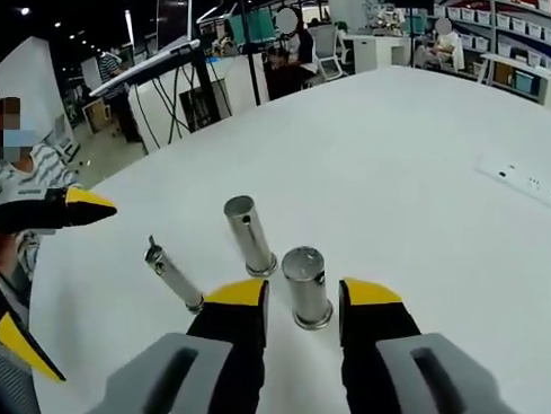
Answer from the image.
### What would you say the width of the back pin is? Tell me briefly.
Approximately 1.8 centimeters.

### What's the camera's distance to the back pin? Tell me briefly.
That's 14.6 centimeters.

